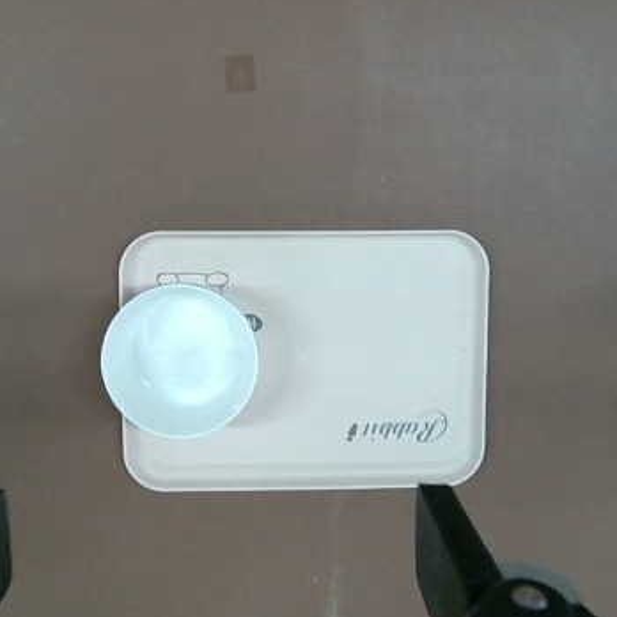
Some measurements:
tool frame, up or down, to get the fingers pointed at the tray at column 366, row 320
down
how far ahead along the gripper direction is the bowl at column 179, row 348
around 39.3 cm
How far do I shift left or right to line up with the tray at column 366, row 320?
10.0 cm right
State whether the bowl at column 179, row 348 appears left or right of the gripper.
left
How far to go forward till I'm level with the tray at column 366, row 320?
around 41.3 cm
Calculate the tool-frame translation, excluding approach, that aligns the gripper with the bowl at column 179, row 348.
5.5 cm left, 6.1 cm down
